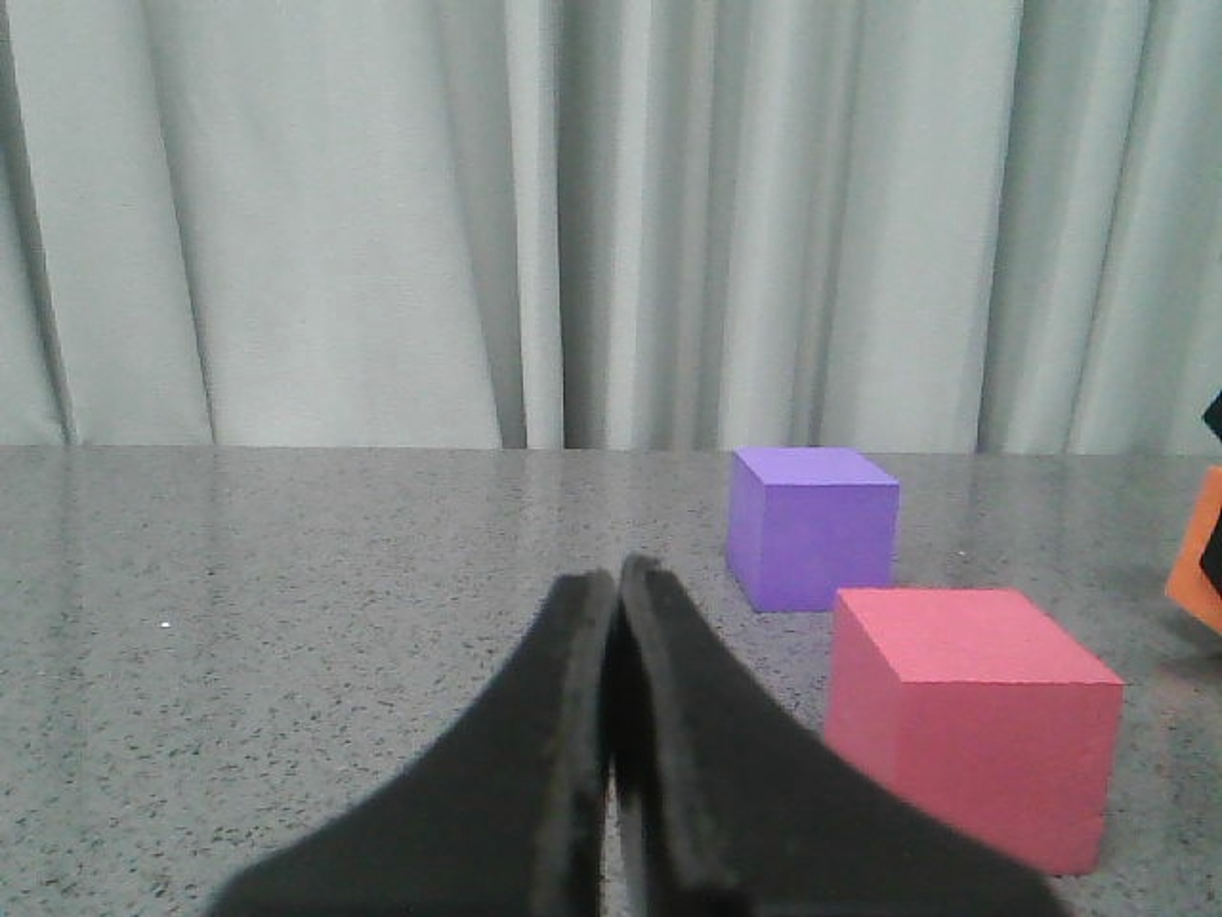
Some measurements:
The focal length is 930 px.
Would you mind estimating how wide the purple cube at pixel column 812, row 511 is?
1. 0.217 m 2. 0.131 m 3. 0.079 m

3.

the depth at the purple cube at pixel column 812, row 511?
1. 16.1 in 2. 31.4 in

1.

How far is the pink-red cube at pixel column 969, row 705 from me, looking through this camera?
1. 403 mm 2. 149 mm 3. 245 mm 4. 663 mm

3.

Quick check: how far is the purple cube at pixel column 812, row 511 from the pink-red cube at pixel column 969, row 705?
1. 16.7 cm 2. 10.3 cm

1.

